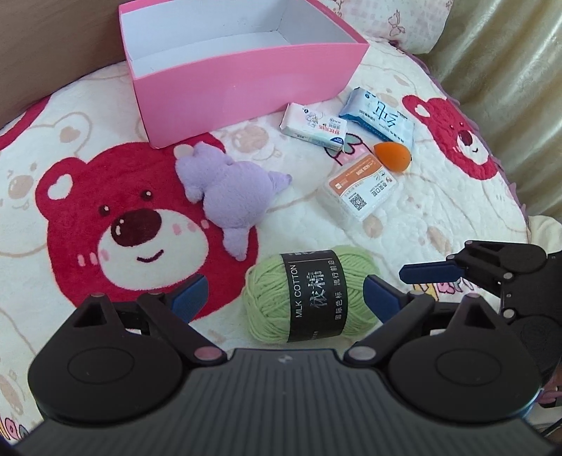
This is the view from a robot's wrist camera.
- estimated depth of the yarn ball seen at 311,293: 7.0 inches.
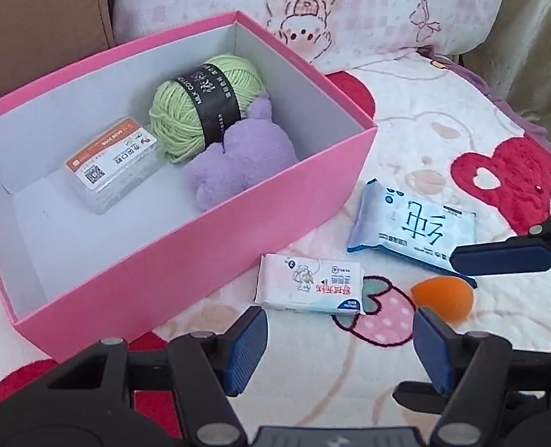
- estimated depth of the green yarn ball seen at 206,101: 14.1 inches.
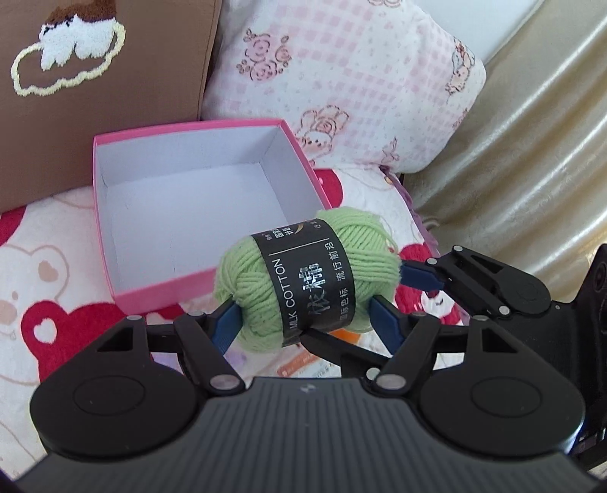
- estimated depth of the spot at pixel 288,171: 17.3 inches.
